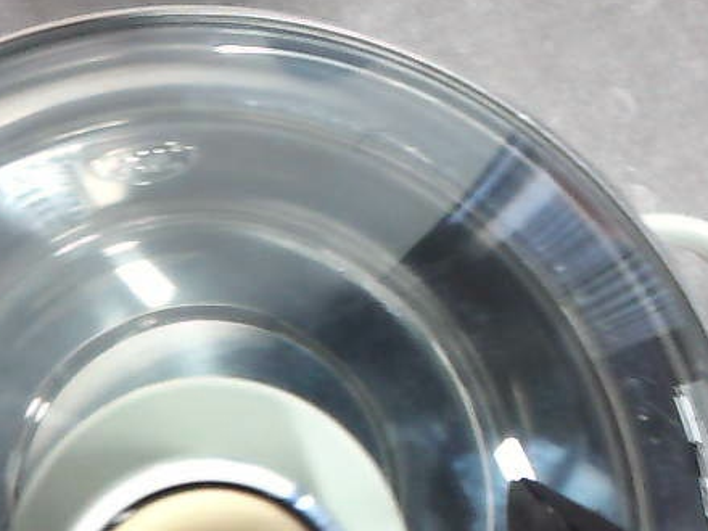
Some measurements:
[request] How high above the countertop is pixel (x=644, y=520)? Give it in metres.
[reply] Roughly 0.126 metres
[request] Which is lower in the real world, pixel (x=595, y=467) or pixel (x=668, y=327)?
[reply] Pixel (x=595, y=467)
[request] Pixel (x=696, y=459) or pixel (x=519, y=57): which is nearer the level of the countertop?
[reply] Pixel (x=519, y=57)
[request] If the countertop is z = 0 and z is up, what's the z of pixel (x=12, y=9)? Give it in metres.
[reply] Roughly 0.000 metres
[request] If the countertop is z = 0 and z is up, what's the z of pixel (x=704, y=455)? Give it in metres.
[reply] Roughly 0.135 metres
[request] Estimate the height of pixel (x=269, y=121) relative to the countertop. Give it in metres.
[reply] Roughly 0.128 metres
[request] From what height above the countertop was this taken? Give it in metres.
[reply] Roughly 0.300 metres
